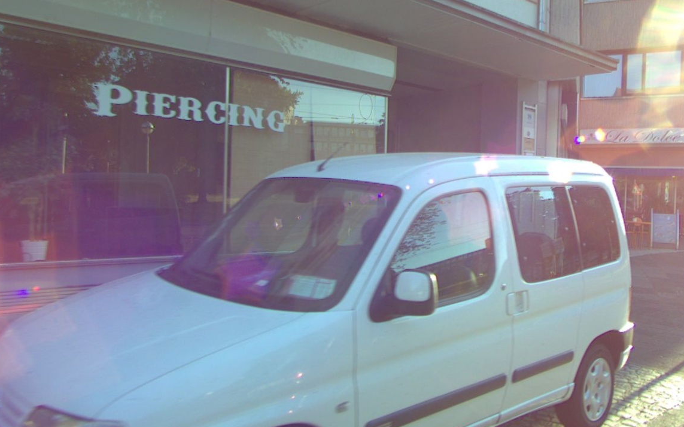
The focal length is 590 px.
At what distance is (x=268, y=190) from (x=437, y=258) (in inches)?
41.7

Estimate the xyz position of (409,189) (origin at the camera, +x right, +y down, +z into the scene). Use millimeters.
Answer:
(319, -111, 2856)

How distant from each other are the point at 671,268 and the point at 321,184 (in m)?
11.9

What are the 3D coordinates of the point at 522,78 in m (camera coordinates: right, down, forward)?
(3.33, -2.40, 11.09)

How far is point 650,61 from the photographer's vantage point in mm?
24825

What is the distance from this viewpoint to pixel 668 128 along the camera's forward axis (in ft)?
78.7

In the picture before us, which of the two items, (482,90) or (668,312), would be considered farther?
(482,90)

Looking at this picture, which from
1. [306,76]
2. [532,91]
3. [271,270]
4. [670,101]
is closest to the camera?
[271,270]

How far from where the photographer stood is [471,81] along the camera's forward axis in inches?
473

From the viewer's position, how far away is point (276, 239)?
2.96 m

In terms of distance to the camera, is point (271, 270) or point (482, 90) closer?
point (271, 270)

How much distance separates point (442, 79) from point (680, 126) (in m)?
16.4

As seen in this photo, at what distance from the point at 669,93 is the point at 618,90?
78.9 inches

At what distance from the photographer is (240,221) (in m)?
3.42

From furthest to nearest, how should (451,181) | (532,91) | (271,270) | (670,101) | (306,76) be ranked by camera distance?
1. (670,101)
2. (532,91)
3. (306,76)
4. (271,270)
5. (451,181)

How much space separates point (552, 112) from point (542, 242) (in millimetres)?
9584

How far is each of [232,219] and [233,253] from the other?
0.20 meters

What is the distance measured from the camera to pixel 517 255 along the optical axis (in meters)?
3.23

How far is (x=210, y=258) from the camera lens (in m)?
3.37

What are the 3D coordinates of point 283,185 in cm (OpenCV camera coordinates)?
(-33, -15, 336)

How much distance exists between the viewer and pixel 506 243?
3.20m

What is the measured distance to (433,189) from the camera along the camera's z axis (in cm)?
297

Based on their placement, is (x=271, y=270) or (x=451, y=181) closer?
(x=451, y=181)
